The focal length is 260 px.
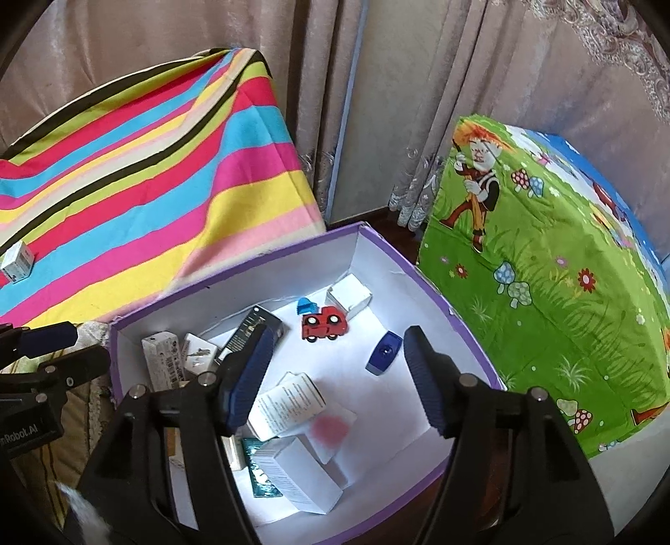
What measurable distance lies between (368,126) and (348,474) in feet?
2.726

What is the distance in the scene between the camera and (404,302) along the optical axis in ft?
0.923

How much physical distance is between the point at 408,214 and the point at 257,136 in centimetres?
88.0

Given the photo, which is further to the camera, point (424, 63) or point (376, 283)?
point (424, 63)

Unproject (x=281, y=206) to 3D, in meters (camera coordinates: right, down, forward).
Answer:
(-0.061, -0.058, 0.264)

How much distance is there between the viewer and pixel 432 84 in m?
0.654

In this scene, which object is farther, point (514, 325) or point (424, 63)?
point (424, 63)

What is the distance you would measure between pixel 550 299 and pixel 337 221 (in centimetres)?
81.5

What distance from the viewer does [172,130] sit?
383 millimetres

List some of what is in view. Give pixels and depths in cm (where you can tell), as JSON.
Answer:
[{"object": "purple-rimmed white box", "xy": [235, 284], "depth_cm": 24.0}, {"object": "green cartoon-print cover", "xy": [545, 272], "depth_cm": 32.6}, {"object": "small blue block", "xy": [383, 352], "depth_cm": 28.4}, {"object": "red toy car", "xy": [325, 327], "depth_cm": 28.9}, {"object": "black carton", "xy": [251, 323]}]

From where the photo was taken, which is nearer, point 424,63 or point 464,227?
point 464,227

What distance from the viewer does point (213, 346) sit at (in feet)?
0.791

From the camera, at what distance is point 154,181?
0.964 ft

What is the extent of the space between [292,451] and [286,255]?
18.7 centimetres

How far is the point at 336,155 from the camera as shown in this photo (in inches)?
28.54

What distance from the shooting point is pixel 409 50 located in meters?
0.546

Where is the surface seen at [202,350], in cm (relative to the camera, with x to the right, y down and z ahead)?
(-14.5, 9.5, 23.6)

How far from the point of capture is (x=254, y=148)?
25.4 cm
